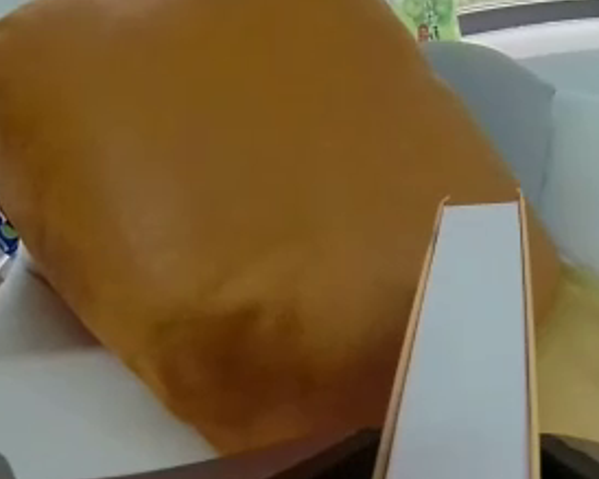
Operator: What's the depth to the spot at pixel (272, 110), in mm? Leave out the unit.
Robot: 218
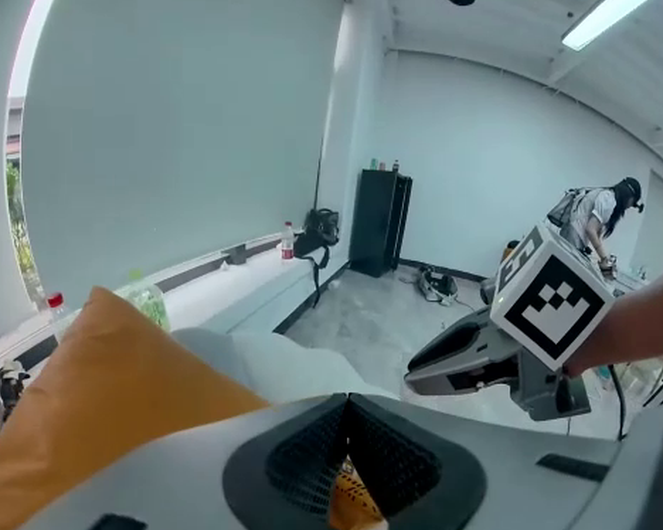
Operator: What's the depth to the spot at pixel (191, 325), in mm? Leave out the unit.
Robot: 585
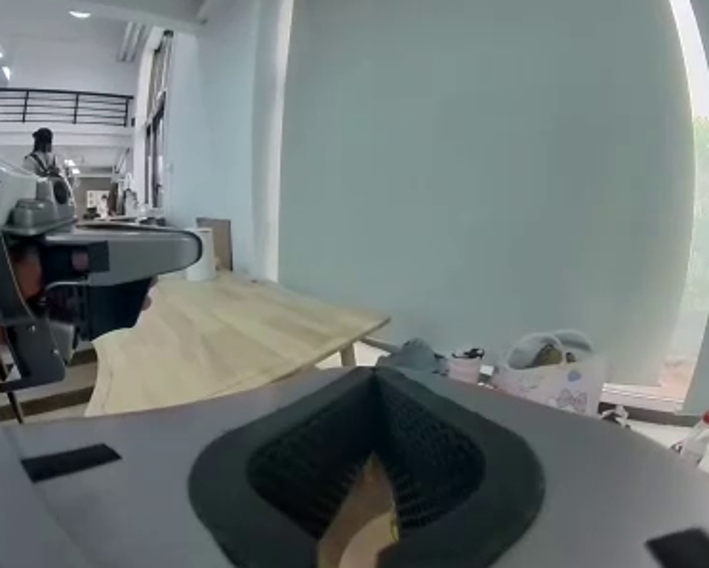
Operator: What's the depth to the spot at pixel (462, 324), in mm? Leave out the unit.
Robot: 1039
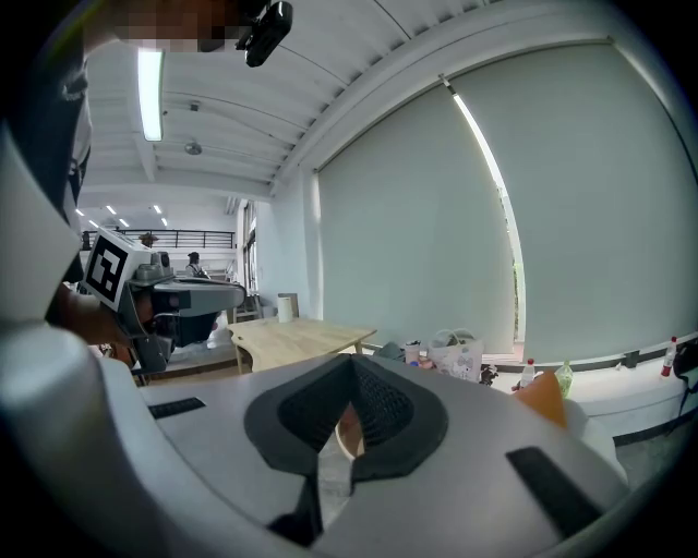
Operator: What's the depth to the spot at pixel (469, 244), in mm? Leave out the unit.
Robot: 904
